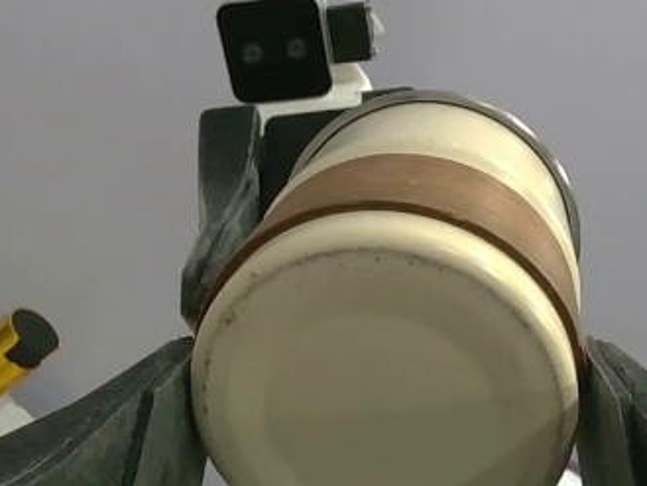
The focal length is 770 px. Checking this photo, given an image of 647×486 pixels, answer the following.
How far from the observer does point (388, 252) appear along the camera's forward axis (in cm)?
11.4

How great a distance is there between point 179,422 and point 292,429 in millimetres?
18

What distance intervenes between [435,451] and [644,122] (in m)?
0.639

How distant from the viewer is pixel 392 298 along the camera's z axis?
0.116 meters

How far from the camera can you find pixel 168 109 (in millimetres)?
724

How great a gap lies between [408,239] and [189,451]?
5.4 cm

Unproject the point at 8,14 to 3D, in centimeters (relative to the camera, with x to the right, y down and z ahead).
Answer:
(-27.0, -19.8, 71.2)

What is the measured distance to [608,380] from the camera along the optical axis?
11.4 centimetres

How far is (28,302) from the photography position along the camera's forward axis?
0.786 metres

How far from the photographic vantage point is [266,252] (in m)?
0.120

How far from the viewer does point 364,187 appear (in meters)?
0.128

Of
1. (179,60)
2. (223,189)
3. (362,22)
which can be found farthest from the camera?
(179,60)

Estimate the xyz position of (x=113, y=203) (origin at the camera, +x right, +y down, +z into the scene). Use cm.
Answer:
(-19.4, -3.6, 75.2)

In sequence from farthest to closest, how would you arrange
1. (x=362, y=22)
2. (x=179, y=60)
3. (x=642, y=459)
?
(x=179, y=60) → (x=362, y=22) → (x=642, y=459)

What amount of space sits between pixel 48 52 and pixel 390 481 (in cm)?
67.5

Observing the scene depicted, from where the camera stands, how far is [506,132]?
171 mm

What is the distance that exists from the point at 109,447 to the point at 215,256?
0.114 metres

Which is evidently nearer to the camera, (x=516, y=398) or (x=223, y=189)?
(x=516, y=398)

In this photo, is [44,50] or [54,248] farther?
[54,248]

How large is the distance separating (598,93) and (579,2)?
0.268 feet

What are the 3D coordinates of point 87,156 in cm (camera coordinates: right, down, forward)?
(-21.4, -7.9, 74.2)

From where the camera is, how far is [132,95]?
0.723 meters
